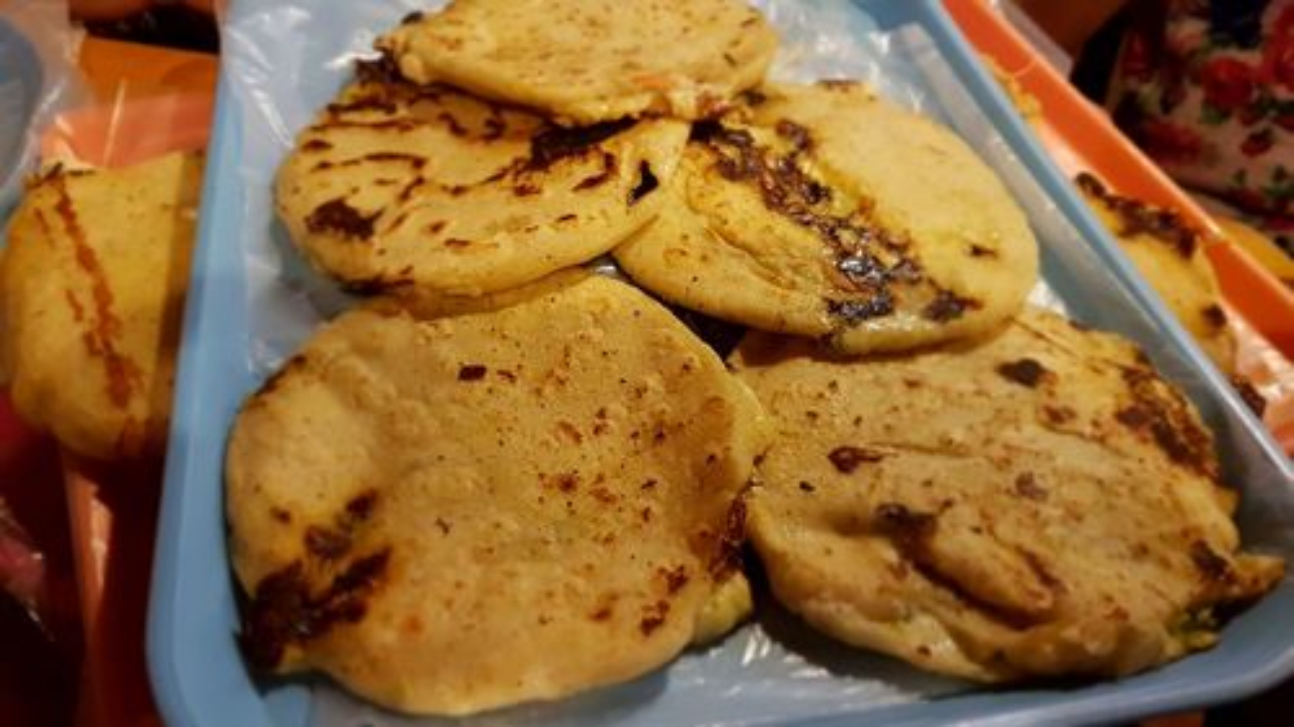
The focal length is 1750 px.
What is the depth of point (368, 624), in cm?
38.8
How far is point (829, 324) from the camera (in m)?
0.439
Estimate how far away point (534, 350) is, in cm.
43.5
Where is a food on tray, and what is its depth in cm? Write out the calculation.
Position in the image: (997, 505)
Edge pixels: (764, 459), (1282, 567)
Size in the image = sqrt((1282 - 764)^2 + (567 - 459)^2) = 529 px
True size: about 12.5 cm
Distance = focal length * true size / size in the image = 1750 * 12.5 / 529 = 41.4 cm
